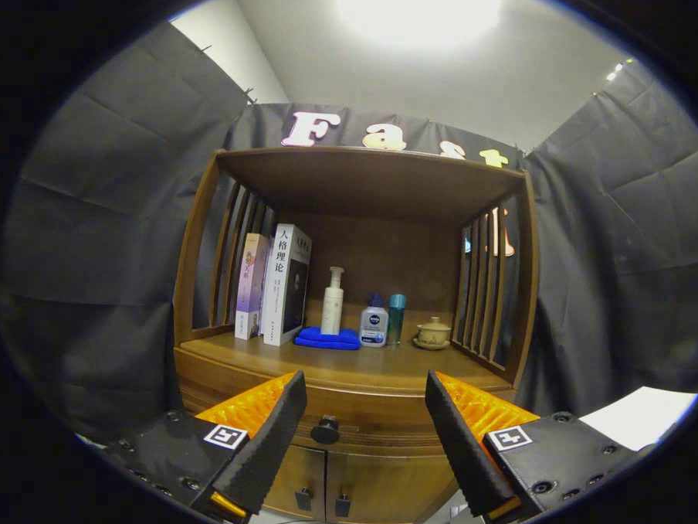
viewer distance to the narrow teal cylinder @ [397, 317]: 0.563 metres
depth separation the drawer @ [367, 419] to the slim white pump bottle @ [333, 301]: 0.288 metres
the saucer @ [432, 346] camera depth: 0.521 metres
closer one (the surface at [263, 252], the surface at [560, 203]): The surface at [263, 252]
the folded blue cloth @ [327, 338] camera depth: 0.497 metres
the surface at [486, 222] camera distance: 0.516 metres
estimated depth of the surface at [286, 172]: 0.474 metres
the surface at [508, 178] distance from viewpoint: 0.349 metres
